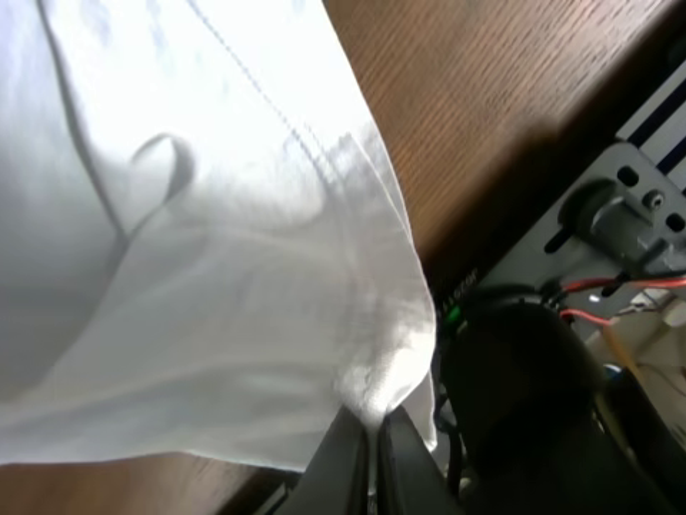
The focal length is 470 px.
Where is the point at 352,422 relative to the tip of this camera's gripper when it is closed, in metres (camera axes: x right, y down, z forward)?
(-0.004, -0.006, -0.013)

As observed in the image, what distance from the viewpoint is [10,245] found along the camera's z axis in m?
0.209

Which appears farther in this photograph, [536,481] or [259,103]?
[259,103]

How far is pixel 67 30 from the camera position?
0.169 m

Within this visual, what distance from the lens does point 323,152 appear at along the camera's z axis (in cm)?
19.0

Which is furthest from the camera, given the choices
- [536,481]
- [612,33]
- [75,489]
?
[75,489]

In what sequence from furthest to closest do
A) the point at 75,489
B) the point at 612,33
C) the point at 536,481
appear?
the point at 75,489, the point at 612,33, the point at 536,481

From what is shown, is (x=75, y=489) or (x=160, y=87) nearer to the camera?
(x=160, y=87)

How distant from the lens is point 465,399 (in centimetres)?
18.9

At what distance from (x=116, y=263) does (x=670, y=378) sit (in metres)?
1.824

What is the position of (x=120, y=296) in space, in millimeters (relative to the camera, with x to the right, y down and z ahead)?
(-102, 18, 220)

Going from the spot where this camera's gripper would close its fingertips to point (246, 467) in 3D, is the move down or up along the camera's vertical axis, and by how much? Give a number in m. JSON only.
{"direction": "down", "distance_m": 0.095}

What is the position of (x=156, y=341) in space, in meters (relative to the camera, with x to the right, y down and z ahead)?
(-0.089, 0.040, 0.228)

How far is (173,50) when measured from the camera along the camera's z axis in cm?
17.4

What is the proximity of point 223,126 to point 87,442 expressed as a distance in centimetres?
19.6

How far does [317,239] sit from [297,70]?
2.76 inches

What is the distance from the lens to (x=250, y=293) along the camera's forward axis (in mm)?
218

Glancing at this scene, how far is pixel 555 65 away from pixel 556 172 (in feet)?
0.148

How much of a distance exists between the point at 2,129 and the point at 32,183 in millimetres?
22

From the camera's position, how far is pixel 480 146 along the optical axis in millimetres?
198

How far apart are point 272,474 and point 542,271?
209 mm

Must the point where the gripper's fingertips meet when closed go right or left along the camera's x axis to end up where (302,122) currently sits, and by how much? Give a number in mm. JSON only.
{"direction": "left", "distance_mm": 21}

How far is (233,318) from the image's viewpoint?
0.223 meters

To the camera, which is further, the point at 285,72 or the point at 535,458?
the point at 285,72

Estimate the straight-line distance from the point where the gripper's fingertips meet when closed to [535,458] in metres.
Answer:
0.064

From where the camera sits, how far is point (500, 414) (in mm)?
161

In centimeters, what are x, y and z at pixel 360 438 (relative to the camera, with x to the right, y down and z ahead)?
(0.3, 3.0, 7.6)
